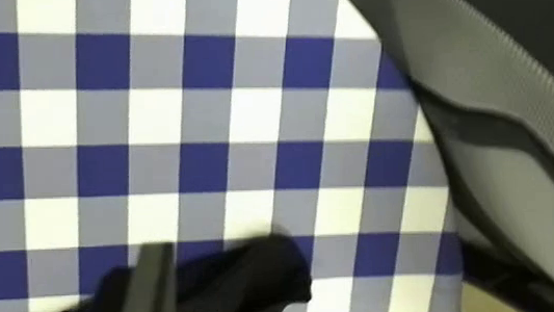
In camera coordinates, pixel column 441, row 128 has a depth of 64 cm.
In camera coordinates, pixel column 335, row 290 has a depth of 69 cm.
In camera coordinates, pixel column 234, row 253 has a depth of 65 cm.
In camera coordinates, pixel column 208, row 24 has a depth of 58 cm.
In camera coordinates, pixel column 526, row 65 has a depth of 52 cm.
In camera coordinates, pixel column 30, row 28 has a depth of 55 cm.
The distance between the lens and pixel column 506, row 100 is 53 cm.
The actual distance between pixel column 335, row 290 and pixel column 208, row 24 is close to 27 cm.
